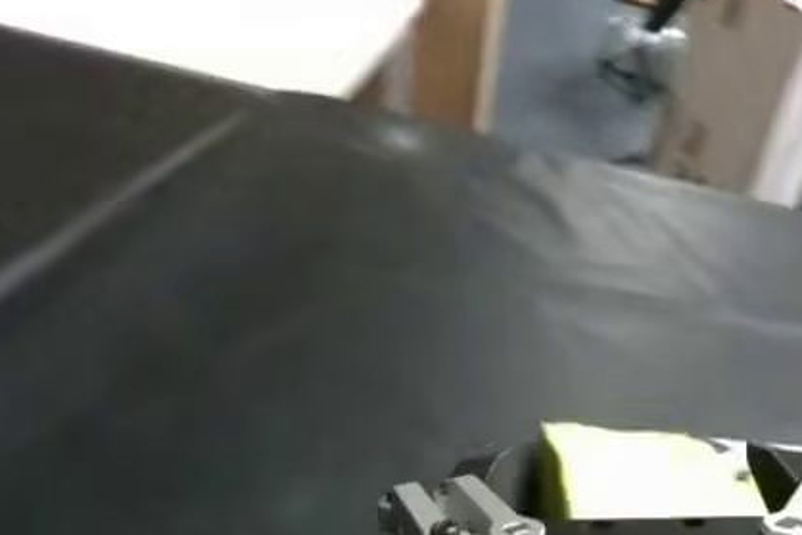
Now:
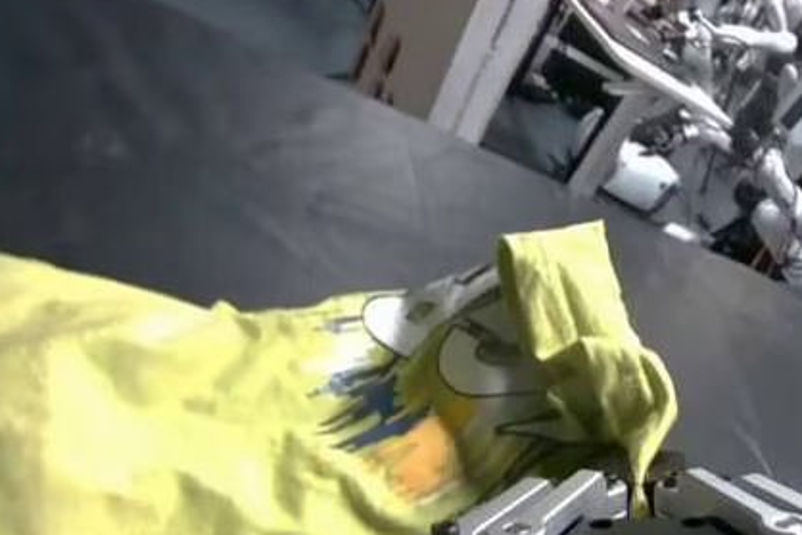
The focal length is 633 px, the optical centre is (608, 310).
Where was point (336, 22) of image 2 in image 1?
[601, 109]
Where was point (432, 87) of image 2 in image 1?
[748, 163]
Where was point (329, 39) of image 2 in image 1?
[603, 127]
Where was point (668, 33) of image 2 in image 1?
out of view
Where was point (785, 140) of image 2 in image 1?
out of view
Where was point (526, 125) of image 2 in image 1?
hidden
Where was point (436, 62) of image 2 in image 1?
[750, 140]
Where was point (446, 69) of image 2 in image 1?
[764, 146]
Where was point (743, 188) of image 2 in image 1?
out of view
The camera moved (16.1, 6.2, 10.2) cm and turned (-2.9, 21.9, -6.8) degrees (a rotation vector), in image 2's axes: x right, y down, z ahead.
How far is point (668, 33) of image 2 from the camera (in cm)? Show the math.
In image 1: out of view, so can't triangulate
Depth ~ 261.4 cm
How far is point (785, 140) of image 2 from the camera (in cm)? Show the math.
In image 1: out of view, so can't triangulate
Depth ~ 198.9 cm
